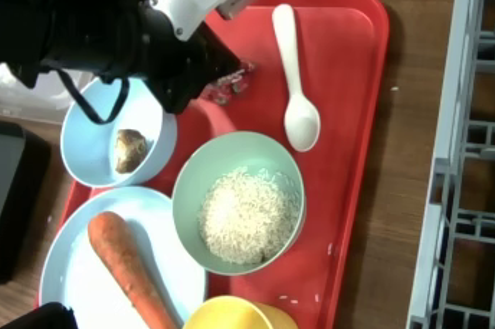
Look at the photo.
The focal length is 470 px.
Suppose a half-photo thumbnail must include the carrot. Which half, right or left, should it show? Answer in JSON. -> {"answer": "left"}
Which side border of the image, right or left, has less space between it and the carrot? Answer in JSON. -> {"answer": "left"}
